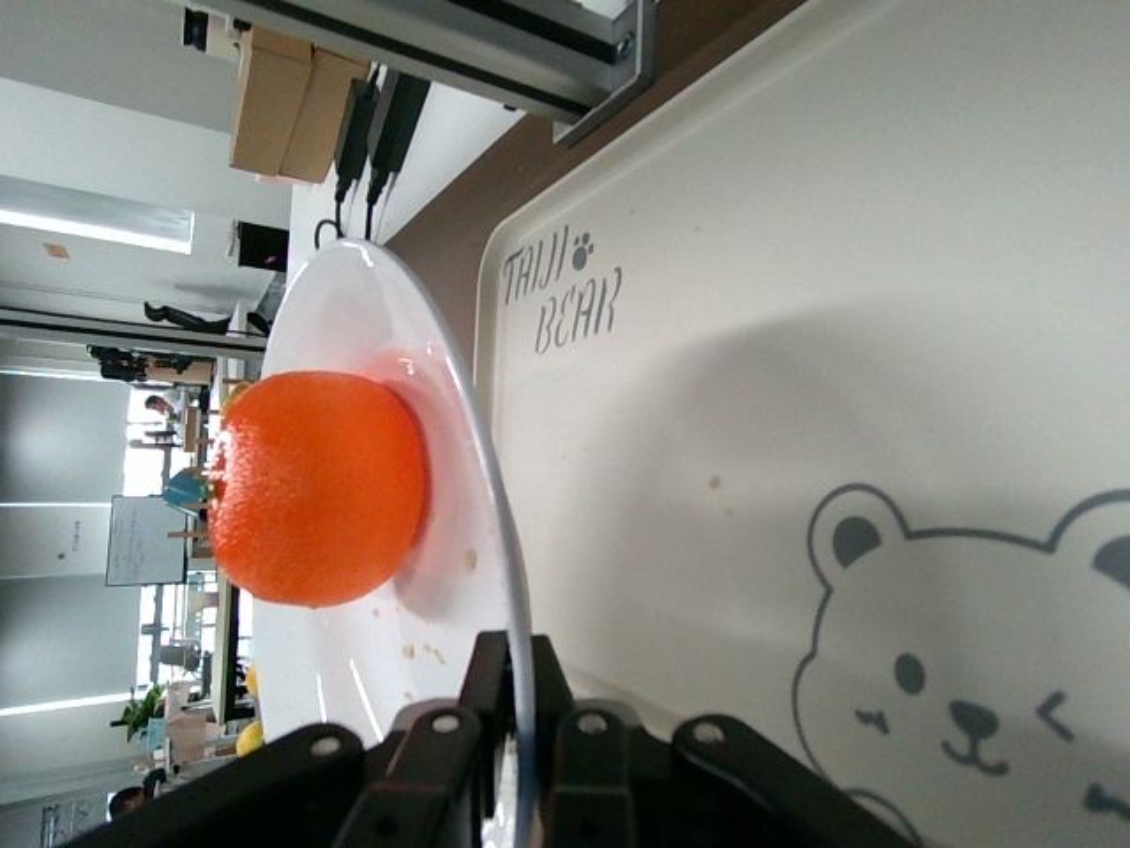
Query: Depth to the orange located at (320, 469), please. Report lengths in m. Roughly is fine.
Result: 0.19 metres
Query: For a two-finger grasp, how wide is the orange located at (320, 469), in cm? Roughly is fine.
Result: 6 centimetres
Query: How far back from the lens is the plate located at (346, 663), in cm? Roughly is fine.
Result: 26 centimetres
